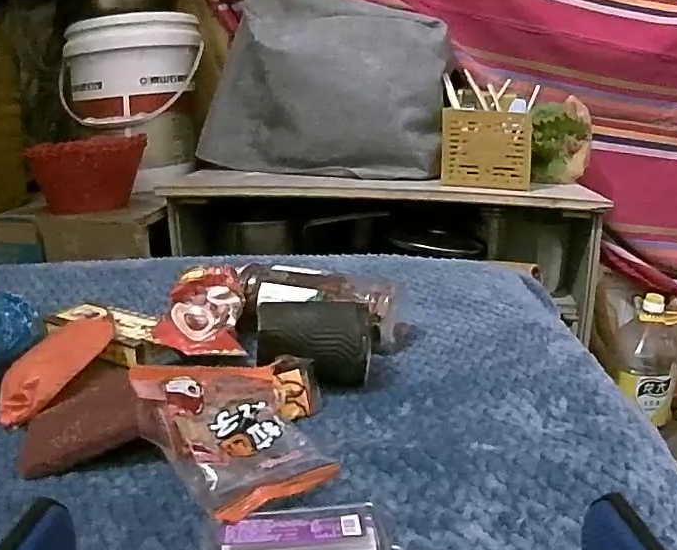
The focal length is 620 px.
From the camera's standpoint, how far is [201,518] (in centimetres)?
27.7

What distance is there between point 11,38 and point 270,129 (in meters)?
0.583

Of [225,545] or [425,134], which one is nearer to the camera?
[225,545]

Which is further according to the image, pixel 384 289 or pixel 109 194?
pixel 109 194

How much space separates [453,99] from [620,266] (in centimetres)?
65.5

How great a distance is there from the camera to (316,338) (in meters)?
0.393

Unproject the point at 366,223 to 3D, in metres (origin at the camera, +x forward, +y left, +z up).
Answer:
(1.183, -0.054, 0.099)

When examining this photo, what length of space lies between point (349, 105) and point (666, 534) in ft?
3.013

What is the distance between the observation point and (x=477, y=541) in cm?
26.2

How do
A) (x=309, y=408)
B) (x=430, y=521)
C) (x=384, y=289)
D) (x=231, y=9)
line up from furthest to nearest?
(x=231, y=9), (x=384, y=289), (x=309, y=408), (x=430, y=521)

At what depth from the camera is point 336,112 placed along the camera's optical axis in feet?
3.479

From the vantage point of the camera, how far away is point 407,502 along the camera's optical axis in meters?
0.291

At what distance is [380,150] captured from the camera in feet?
3.489

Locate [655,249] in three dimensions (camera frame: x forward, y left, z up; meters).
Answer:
(1.373, -0.778, 0.073)

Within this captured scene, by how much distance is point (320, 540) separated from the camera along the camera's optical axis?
25.1 cm

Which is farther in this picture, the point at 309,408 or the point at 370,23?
the point at 370,23

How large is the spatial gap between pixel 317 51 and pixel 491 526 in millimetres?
934

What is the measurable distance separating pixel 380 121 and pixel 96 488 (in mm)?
860

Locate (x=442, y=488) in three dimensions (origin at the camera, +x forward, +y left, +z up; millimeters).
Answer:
(301, -54, -109)

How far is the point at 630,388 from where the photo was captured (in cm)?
118.2

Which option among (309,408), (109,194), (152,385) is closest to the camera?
(152,385)

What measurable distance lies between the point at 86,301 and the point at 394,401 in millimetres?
338

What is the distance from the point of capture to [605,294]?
1336 millimetres
